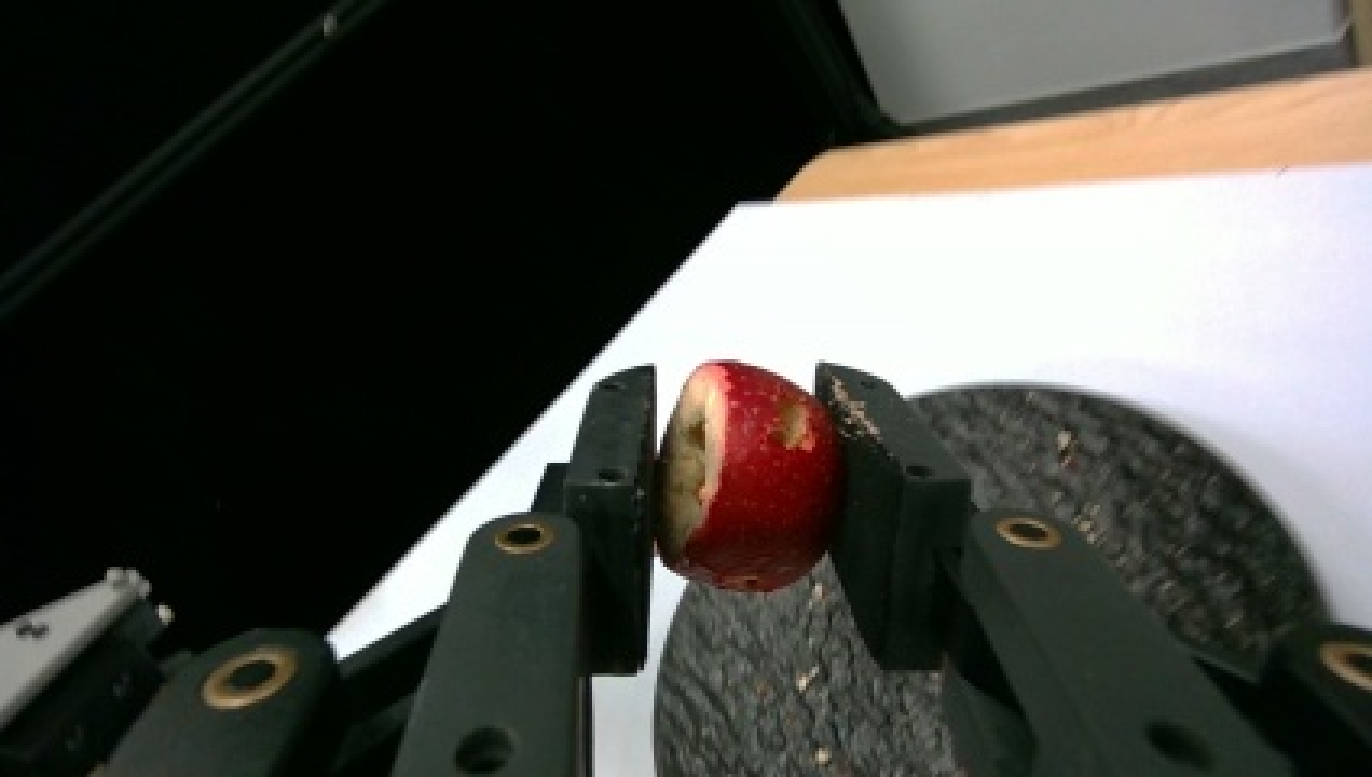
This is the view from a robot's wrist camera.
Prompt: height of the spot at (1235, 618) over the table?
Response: 0.017 meters

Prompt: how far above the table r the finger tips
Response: 0.158 meters

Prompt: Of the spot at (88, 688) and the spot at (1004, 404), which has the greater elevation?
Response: The spot at (88, 688)

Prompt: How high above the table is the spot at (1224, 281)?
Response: 0.000 meters

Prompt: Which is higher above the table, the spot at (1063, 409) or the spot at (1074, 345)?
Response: The spot at (1063, 409)

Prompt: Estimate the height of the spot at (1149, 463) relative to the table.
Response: 0.019 meters

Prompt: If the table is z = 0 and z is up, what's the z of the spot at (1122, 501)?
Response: 0.015 meters

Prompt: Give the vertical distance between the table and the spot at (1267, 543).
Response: 0.020 meters

